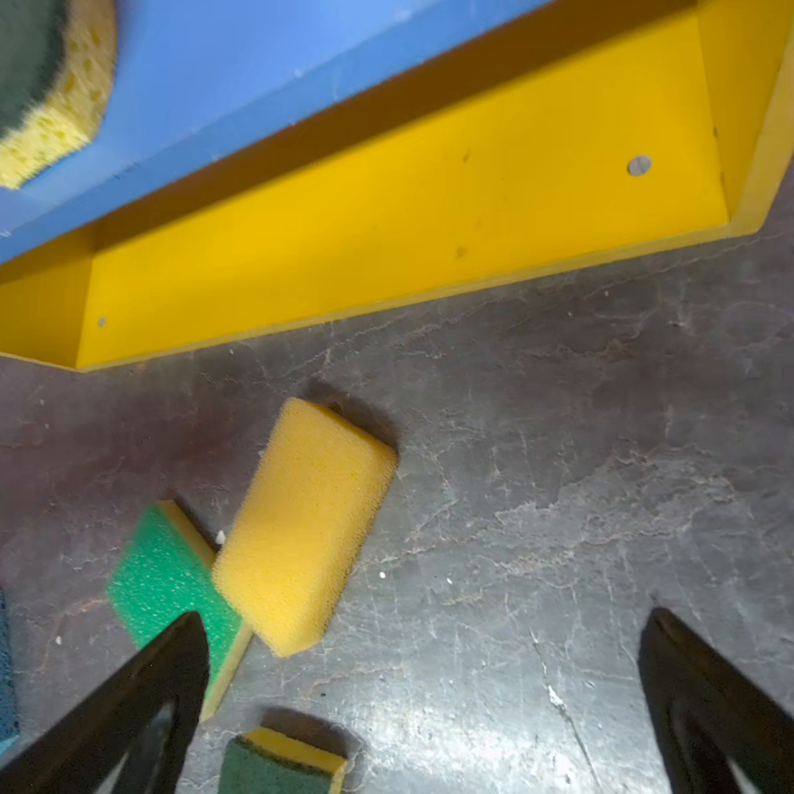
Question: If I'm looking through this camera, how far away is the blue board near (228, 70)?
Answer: Approx. 13.3cm.

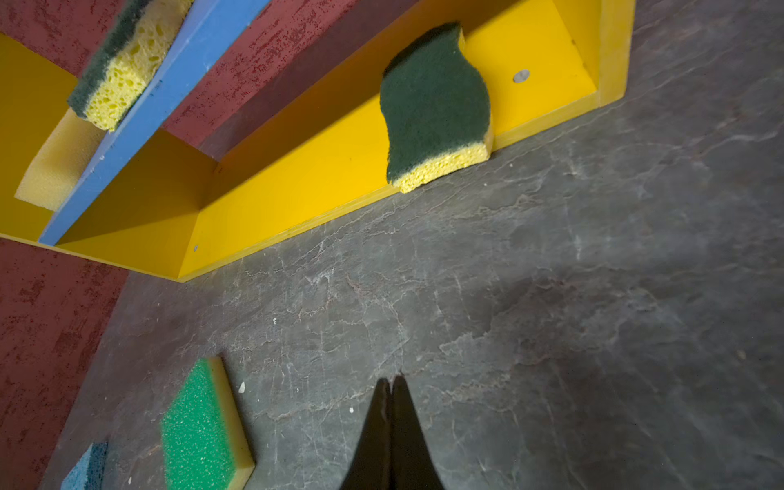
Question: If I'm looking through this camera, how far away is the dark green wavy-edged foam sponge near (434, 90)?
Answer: Approx. 18.0cm.

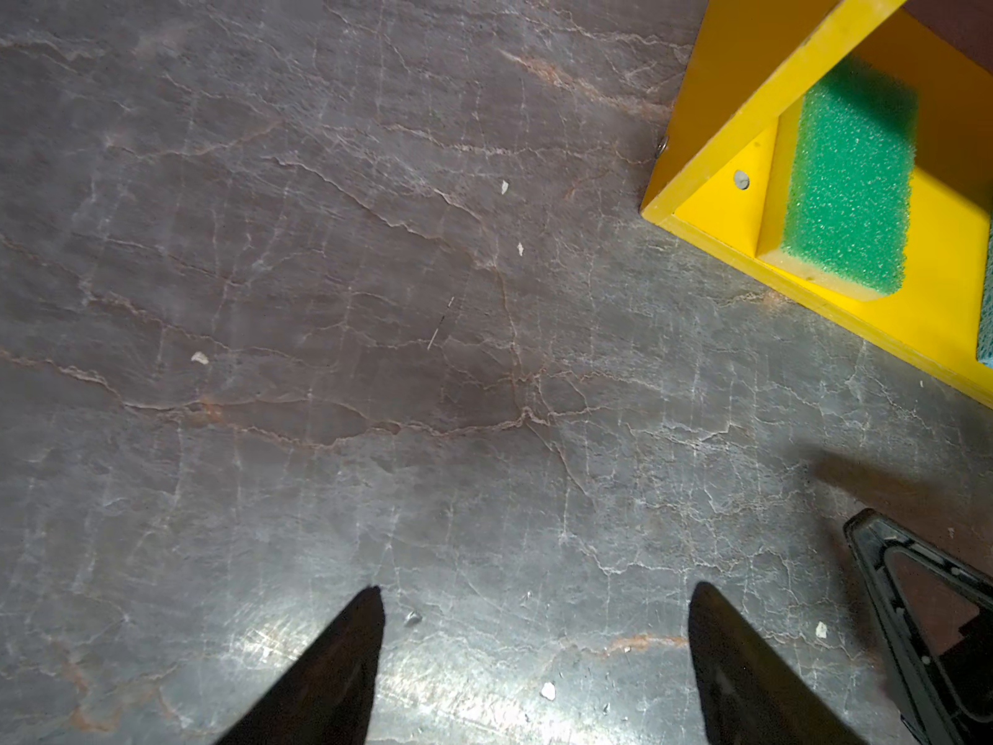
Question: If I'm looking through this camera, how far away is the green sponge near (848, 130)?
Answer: Approx. 21.3cm.

